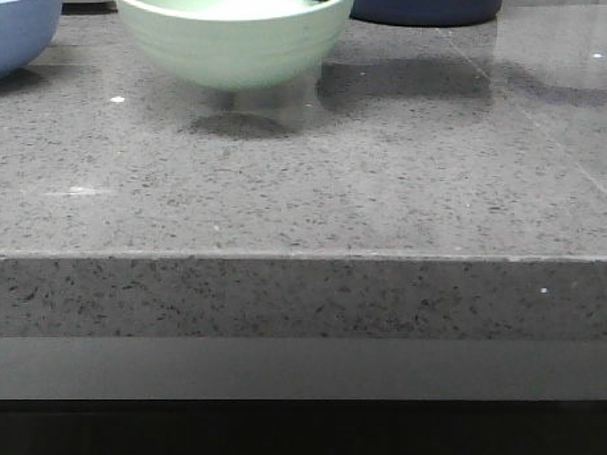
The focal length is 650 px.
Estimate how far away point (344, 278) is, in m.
0.246
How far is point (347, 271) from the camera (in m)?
0.245
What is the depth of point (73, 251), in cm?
24.4
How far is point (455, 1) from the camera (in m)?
0.537
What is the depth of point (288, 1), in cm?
41.1
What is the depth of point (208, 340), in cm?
28.4
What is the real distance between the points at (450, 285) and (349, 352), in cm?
6.2
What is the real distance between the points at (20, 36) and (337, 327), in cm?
25.6
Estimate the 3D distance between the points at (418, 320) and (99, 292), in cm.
12.4
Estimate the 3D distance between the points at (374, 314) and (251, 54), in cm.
13.3
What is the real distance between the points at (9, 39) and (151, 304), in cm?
20.7
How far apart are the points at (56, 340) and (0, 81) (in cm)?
20.0
